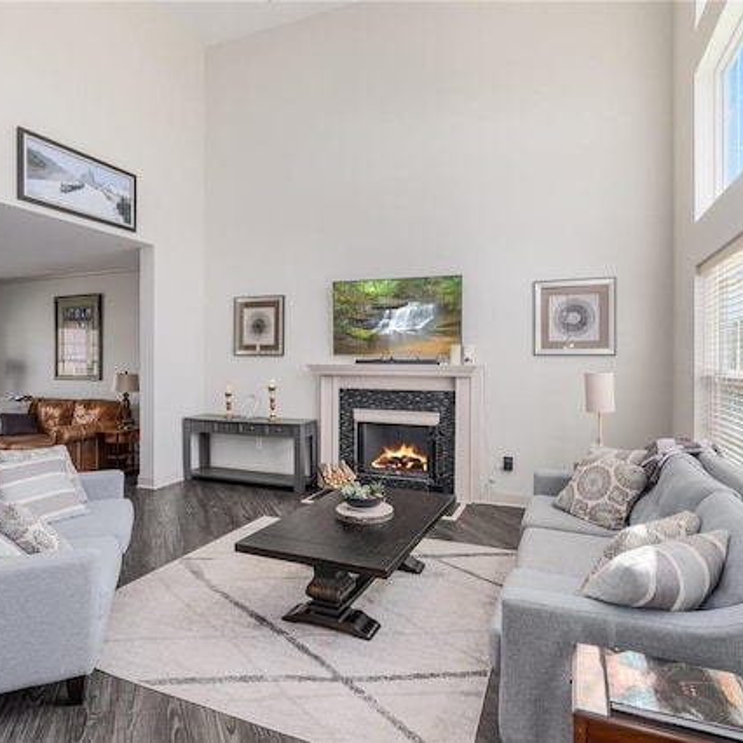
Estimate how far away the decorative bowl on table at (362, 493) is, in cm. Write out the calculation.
Endpoints: (340, 494), (384, 494)
Physical size ≈ 25.9 cm
Size in the image = 384 - 340 = 44 px
Focal length ≈ 520 px
Distance from the camera = focal length · physical size / size in the image = 520 · 25.9 / 44 = 306.1 cm
